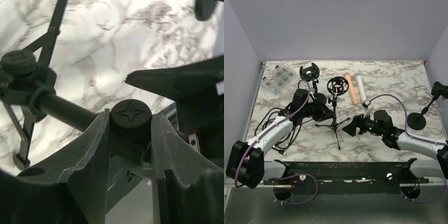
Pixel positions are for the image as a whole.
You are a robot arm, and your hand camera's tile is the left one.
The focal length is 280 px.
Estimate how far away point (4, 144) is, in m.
0.262
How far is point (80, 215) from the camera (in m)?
0.073
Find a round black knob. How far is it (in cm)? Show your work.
Location: (131, 114)
Edge pixels: (129, 139), (132, 100)
Size in pixels = √((132 − 129)² + (139 − 100)²) = 39 px
Actual size ≈ 2.0 cm
Depth = focal length × actual size ÷ size in pixels = 280 × 2.0 ÷ 39 = 14.4 cm
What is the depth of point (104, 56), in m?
0.351
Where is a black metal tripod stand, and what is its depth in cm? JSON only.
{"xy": [23, 80], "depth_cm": 18.4}
